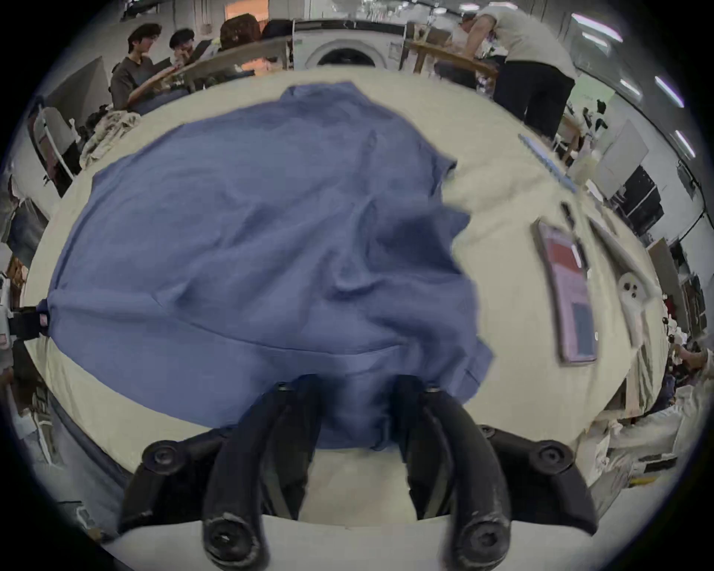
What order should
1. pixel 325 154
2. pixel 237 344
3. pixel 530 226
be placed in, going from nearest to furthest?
pixel 237 344 → pixel 530 226 → pixel 325 154

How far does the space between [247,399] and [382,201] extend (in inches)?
9.22

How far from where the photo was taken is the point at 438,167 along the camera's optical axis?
0.640ft

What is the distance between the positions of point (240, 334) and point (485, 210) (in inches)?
10.37

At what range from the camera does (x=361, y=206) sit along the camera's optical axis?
221mm

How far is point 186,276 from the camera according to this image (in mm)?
165

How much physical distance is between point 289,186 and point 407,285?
178 millimetres

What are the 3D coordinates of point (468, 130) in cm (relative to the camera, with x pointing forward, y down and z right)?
(28.0, -27.9, 20.0)

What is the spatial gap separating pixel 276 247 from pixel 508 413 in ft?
0.79

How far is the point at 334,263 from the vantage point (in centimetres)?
19.0

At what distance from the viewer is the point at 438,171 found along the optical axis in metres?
0.19

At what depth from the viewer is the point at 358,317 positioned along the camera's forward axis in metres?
0.17

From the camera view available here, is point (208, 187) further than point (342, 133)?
No

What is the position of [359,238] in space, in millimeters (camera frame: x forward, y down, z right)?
(207, -47, 2)

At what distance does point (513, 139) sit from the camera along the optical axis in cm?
32.4

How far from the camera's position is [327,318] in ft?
0.56

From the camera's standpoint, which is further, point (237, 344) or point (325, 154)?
point (325, 154)

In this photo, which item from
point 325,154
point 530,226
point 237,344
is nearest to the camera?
point 237,344

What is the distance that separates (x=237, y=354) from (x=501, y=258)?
0.814 ft

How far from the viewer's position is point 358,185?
23.6cm

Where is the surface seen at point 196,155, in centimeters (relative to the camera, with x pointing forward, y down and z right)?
(18.5, -16.8, -20.6)

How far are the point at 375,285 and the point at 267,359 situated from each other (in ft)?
0.37

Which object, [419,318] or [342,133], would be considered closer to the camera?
[419,318]
